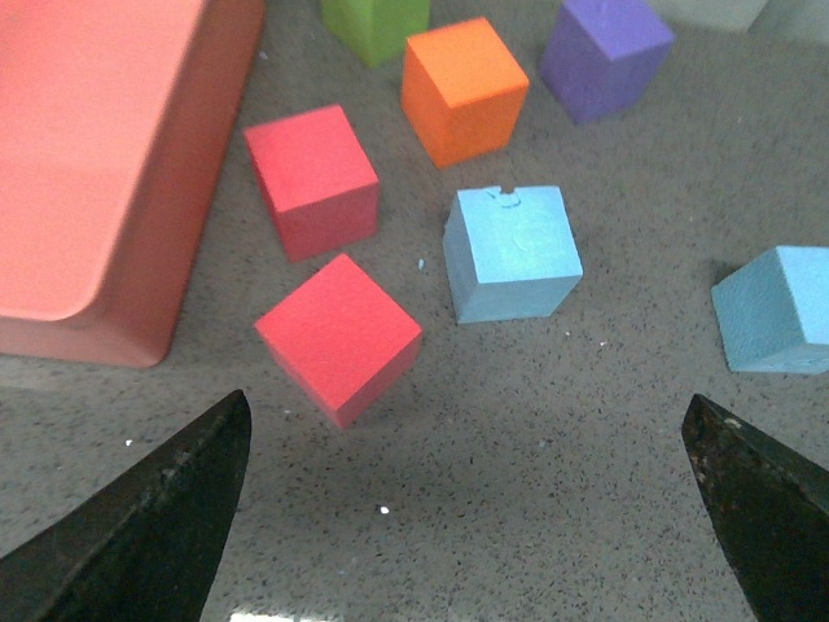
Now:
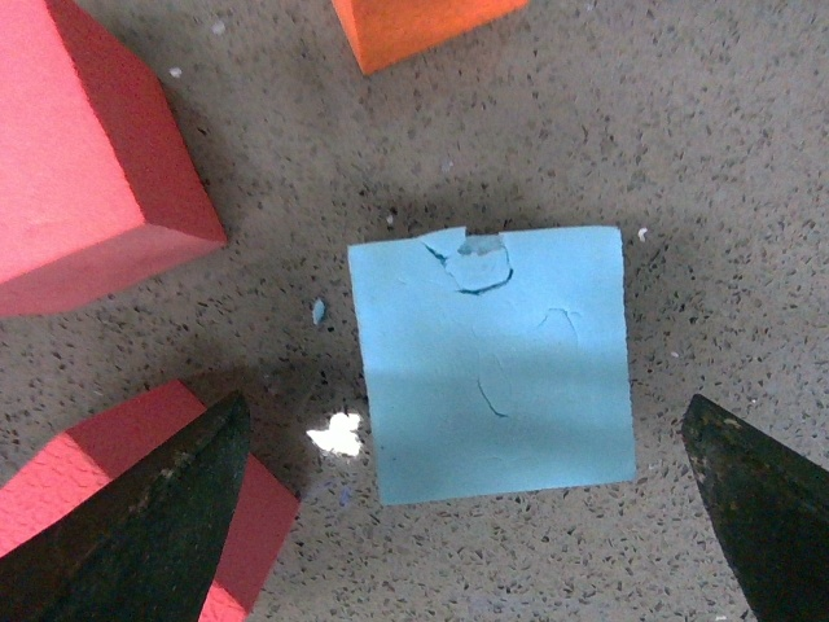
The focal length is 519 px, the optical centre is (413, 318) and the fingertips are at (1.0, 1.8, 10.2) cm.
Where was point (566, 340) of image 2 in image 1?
[545, 223]
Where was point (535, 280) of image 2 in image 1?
[529, 204]
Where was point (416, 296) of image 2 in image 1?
[485, 207]
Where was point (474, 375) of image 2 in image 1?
[510, 235]
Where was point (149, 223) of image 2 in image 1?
[378, 187]
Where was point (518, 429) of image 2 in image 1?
[530, 255]
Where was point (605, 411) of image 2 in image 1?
[564, 248]
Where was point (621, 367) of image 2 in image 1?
[568, 233]
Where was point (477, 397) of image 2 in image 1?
[512, 243]
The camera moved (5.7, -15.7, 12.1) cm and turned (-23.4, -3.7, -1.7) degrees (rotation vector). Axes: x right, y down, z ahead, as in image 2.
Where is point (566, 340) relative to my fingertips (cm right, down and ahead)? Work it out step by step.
Match in image 1: (545, 223)
Lens distortion: small
With the camera's turn undone = (545, 223) rotated by (23.4, 3.7, 1.7) degrees = (617, -29)
Disparity in y = -29 - 340 = -369 px
Pixels from centre = -29 - 318 = -347 px
Depth = (focal length · move down - pixels from centre · move ahead) / disparity = (519 · (-15.7) - (-347) · 12.1) / (-369) = (-8148.3 - (-4198.7)) / (-369) = -3949.6 / (-369) = 10.7 cm
Right of the camera = (x - centre x) · depth / focal length = (566 - 413) · 10.7 / 519 = 3.2 cm
Down from the camera = (y - centre y) · depth / focal length = (340 - 318) · 10.7 / 519 = 0.5 cm
Offset = (right, down, depth) - fingertips = (3.2, 0.5, 10.7) - (1.0, 1.8, 10.2) = (2.2, -1.3, 0.5) cm
If I closed now, would that point be between the fingertips? maybe
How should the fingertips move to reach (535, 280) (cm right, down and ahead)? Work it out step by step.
Match in image 1: (529, 204)
Lens distortion: small
With the camera's turn undone = (529, 204) rotated by (23.4, 3.7, 1.7) degrees = (601, -56)
Disparity in y = -56 - 280 = -336 px
Pixels from centre = -56 - 318 = -374 px
Depth = (focal length · move down - pixels from centre · move ahead) / disparity = (519 · (-15.7) - (-374) · 12.1) / (-336) = (-8148.3 - (-4525.4)) / (-336) = -3622.9 / (-336) = 10.8 cm
Right of the camera = (x - centre x) · depth / focal length = (535 - 413) · 10.8 / 519 = 2.5 cm
Down from the camera = (y - centre y) · depth / focal length = (280 - 318) · 10.8 / 519 = -0.8 cm
Offset = (right, down, depth) - fingertips = (2.5, -0.8, 10.8) - (1.0, 1.8, 10.2) = (1.5, -2.6, 0.6) cm
If I closed now, would that point be between the fingertips? no
